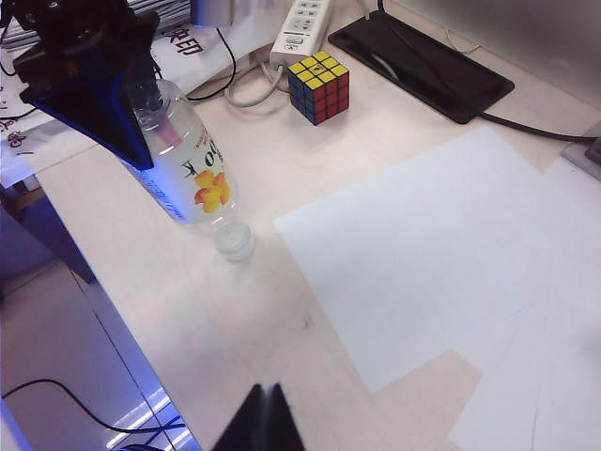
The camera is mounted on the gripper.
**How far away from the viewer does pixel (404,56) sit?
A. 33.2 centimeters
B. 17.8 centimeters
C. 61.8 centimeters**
C

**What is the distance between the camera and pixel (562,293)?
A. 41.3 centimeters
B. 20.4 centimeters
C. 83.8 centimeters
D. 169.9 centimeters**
A

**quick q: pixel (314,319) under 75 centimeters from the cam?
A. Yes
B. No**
A

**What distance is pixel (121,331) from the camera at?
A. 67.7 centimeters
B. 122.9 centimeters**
B

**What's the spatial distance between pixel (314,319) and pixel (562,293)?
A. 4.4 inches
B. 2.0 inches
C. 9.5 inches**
C

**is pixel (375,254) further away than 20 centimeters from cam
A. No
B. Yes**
B

